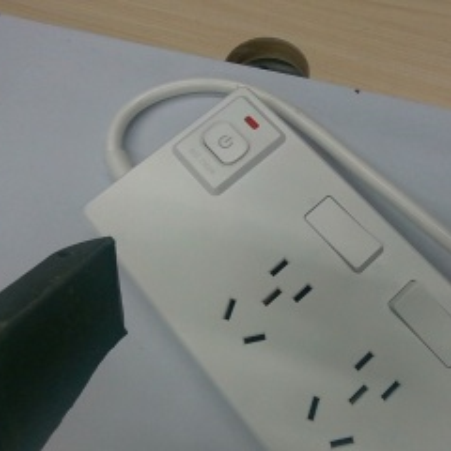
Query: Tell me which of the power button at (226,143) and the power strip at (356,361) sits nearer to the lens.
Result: The power strip
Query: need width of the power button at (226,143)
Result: ~1.2 centimetres
